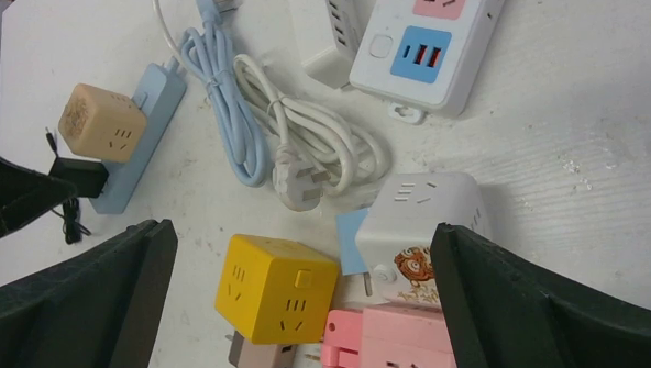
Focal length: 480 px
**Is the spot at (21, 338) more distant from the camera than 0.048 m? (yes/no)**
Yes.

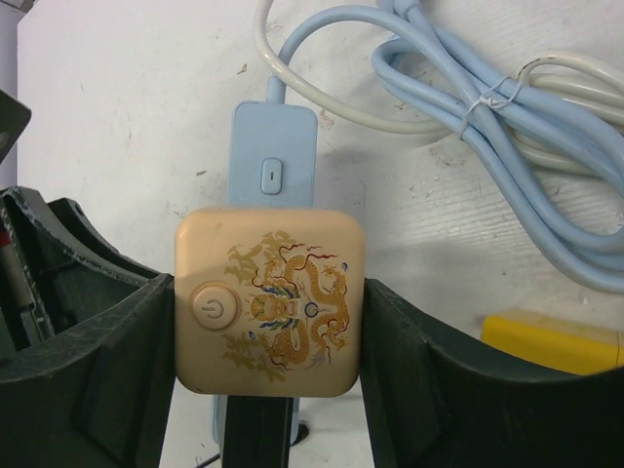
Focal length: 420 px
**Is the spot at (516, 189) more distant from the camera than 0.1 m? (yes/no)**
Yes.

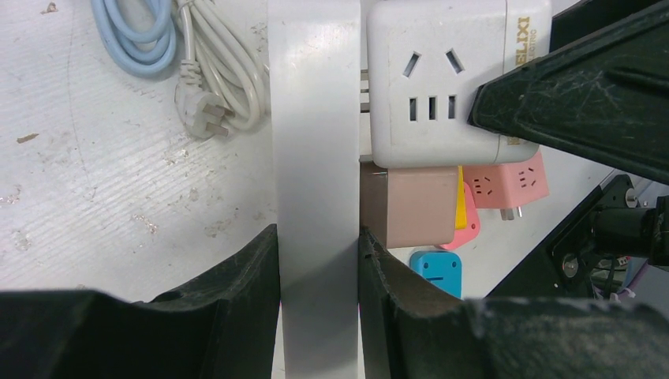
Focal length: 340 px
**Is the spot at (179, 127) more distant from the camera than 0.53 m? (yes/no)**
No.

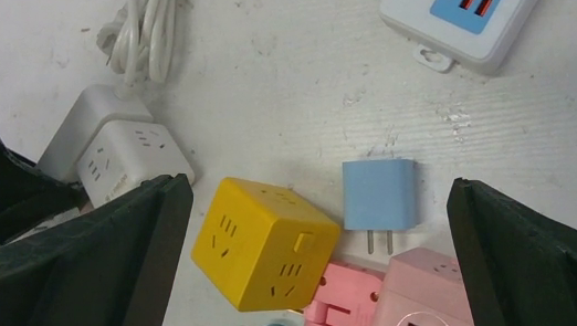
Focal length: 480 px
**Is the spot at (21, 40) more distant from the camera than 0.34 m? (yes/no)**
Yes.

